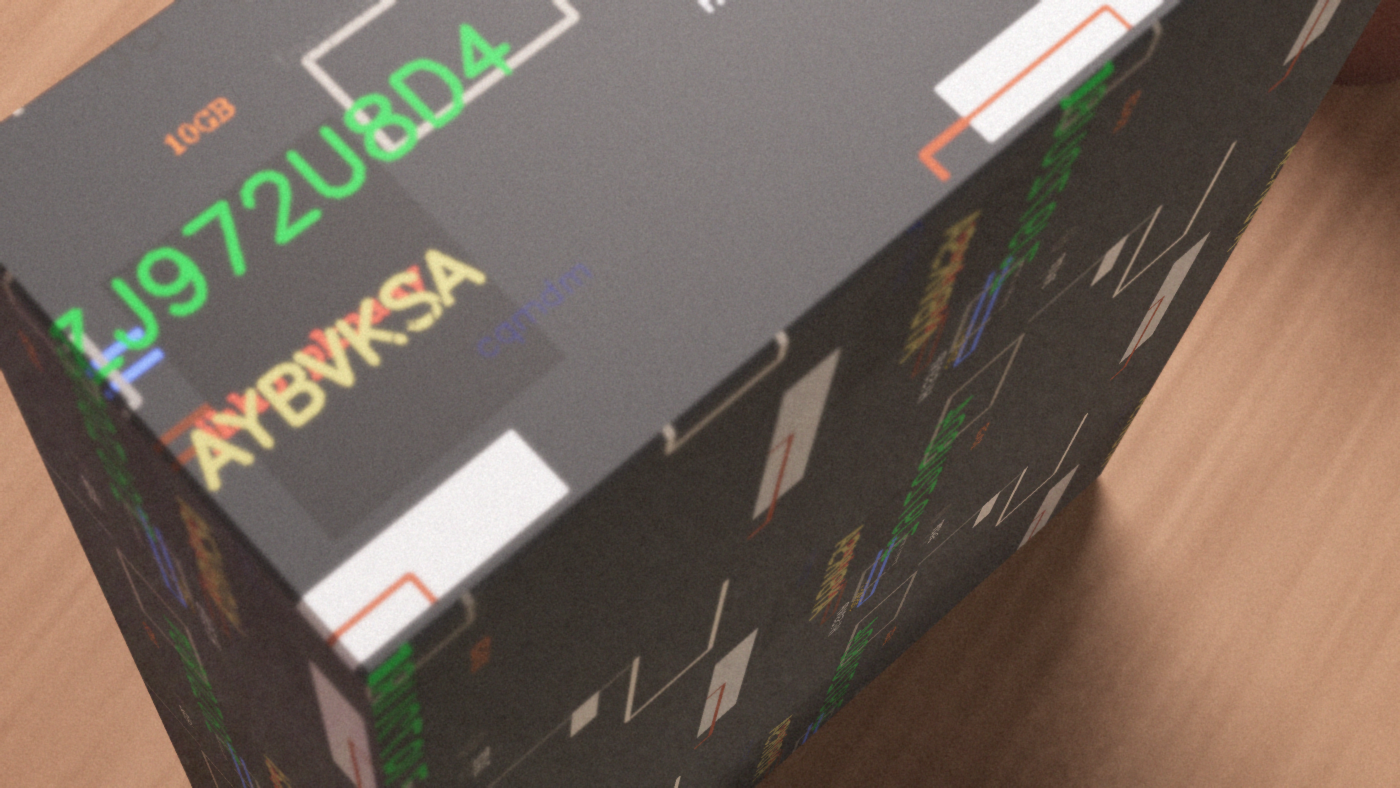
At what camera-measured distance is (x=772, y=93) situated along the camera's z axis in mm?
229

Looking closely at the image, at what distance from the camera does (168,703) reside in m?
0.350

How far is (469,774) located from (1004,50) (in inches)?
3.58

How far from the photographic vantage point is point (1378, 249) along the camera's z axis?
47.4cm

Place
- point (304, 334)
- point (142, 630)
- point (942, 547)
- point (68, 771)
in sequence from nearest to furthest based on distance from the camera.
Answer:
1. point (304, 334)
2. point (142, 630)
3. point (942, 547)
4. point (68, 771)

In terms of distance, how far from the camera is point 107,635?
427 millimetres

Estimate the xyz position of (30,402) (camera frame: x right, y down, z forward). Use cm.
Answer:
(-6.8, 0.1, 25.6)

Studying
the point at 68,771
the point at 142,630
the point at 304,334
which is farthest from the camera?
the point at 68,771

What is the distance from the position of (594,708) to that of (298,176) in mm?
81

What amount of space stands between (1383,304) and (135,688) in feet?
0.781

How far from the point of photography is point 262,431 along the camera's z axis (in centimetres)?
21.2

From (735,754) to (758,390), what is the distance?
164 millimetres

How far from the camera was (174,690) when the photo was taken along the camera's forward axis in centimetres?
33.2

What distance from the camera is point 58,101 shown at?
0.223 meters

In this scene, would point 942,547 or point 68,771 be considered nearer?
point 942,547

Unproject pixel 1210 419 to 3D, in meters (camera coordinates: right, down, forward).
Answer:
(0.093, 0.005, 0.458)

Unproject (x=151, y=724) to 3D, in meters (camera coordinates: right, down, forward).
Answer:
(-0.092, 0.056, 0.421)

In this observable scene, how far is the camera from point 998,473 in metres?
0.363

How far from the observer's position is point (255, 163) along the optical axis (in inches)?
8.75

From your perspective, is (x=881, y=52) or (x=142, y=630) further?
(x=142, y=630)

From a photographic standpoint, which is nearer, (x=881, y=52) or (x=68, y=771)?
(x=881, y=52)

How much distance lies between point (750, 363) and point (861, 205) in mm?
19

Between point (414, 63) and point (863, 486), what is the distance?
9.1 cm
